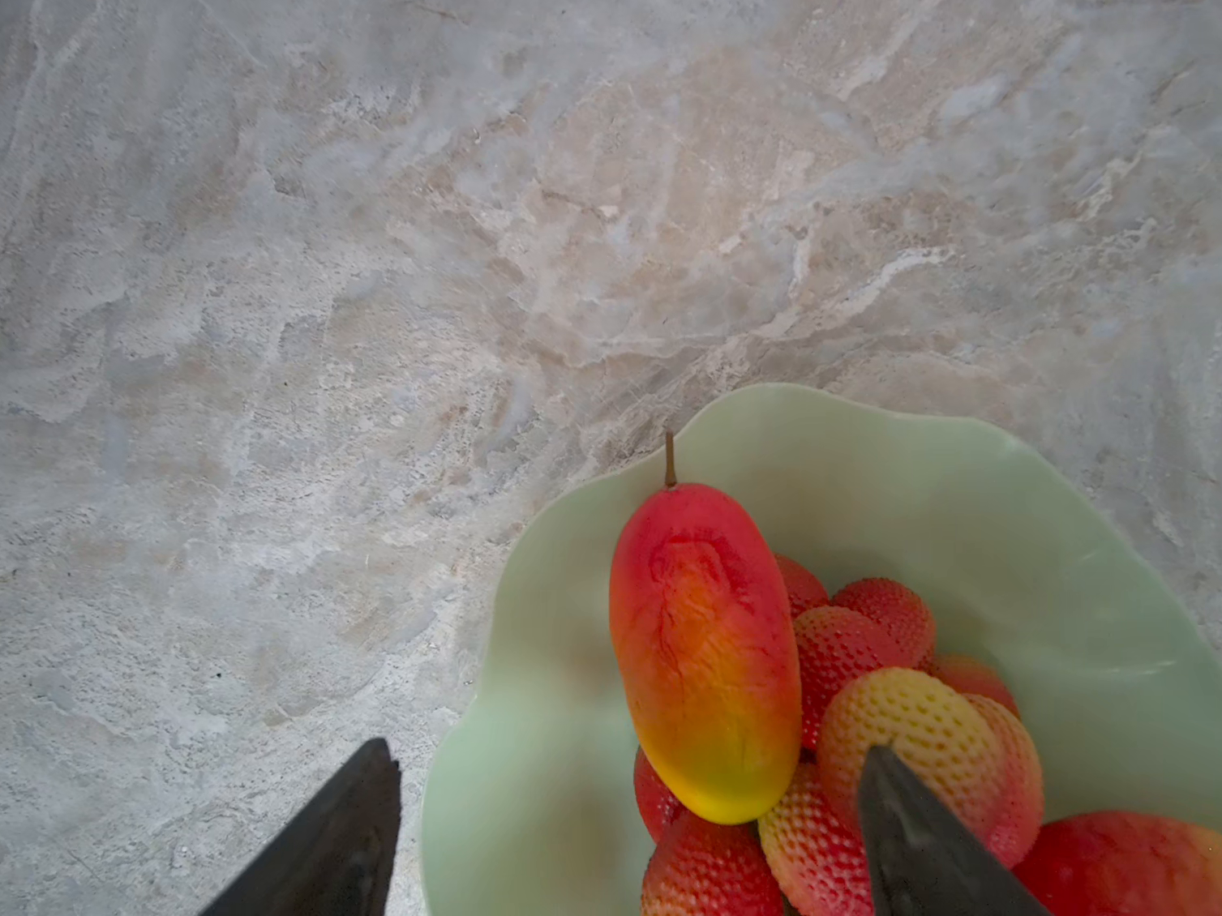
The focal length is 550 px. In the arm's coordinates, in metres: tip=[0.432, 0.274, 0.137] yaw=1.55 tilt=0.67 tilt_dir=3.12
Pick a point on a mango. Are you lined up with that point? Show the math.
Mango: at (705, 661)
Going straight down, the gripper lands at: (656, 714)
Error right in the picture ≈ 0.011 m
Error up in the picture ≈ 0.012 m
Picture right, in the arm's axes = (cos(yaw), sin(yaw)) = (cos(1.55), sin(1.55)) = (0.021, 1.000)
Picture up, in the arm's axes = (-sin(yaw), cos(yaw)) = (-1.000, 0.021)
Move = error right × picture right + error up × picture up = 0.011 × (0.021, 1.000) + 0.012 × (-1.000, 0.021) = (-0.012, 0.011) m
Goal = tip + move = (0.432, 0.274) + (-0.012, 0.011) = (0.420, 0.285) m
Length of the move = √((-0.012)² + 0.011²) = 0.016 m
Lined up (within 0.02 m)? 0.016 < 0.02, so yes
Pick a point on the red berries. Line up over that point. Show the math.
Red berries: at (911, 726)
Going straight down, the gripper lands at: (656, 714)
Error right in the picture ≈ 0.055 m
Error up in the picture ≈ 0.000 m
Picture right, in the arm's axes = (cos(yaw), sin(yaw)) = (cos(1.55), sin(1.55)) = (0.021, 1.000)
Picture up, in the arm's axes = (-sin(yaw), cos(yaw)) = (-1.000, 0.021)
Move = error right × picture right + error up × picture up = 0.055 × (0.021, 1.000) + 0.000 × (-1.000, 0.021) = (0.001, 0.055) m
Goal = tip + move = (0.432, 0.274) + (0.001, 0.055) = (0.433, 0.329) m
Length of the move = √(0.001² + 0.055²) = 0.055 m
Lined up before the move (within 0.02 m)? 0.055 ≥ 0.02, so no
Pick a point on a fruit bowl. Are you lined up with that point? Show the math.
Fruit bowl: at (987, 515)
Going straight down, the gripper lands at: (656, 714)
Error right in the picture ≈ 0.104 m
Error up in the picture ≈ 0.046 m
Picture right, in the arm's axes = (cos(yaw), sin(yaw)) = (cos(1.55), sin(1.55)) = (0.021, 1.000)
Picture up, in the arm's axes = (-sin(yaw), cos(yaw)) = (-1.000, 0.021)
Move = error right × picture right + error up × picture up = 0.104 × (0.021, 1.000) + 0.046 × (-1.000, 0.021) = (-0.044, 0.105) m
Goal = tip + move = (0.432, 0.274) + (-0.044, 0.105) = (0.388, 0.379) m
Length of the move = √((-0.044)² + 0.105²) = 0.114 m
Lined up (within 0.02 m)? 0.114 ≥ 0.02, so no
